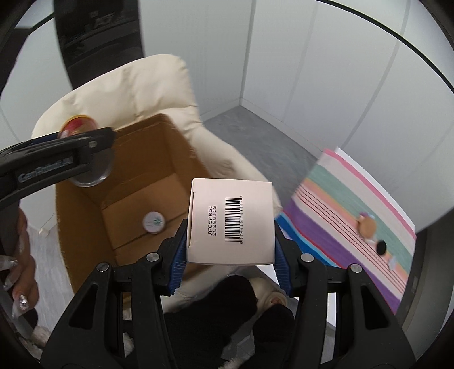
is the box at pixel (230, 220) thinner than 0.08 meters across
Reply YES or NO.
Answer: YES
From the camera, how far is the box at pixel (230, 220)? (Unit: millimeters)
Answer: It's 90 millimeters away.
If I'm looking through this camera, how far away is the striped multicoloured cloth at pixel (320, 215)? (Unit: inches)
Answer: Close to 16.4 inches.
